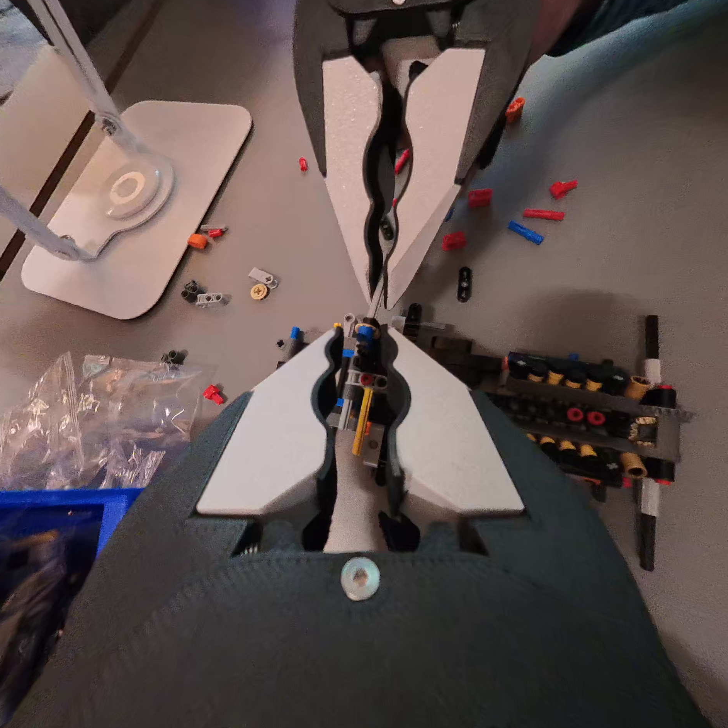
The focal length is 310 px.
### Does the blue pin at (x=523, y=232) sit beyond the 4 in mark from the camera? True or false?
True.

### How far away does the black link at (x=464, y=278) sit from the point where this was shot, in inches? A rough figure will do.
Around 8 in.

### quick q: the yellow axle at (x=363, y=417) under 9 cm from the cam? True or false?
False.

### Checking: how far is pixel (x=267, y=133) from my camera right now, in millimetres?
Around 278 mm.

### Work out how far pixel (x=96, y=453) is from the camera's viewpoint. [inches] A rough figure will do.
Around 8 in.

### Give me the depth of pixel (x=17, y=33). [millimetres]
Around 2210 mm.

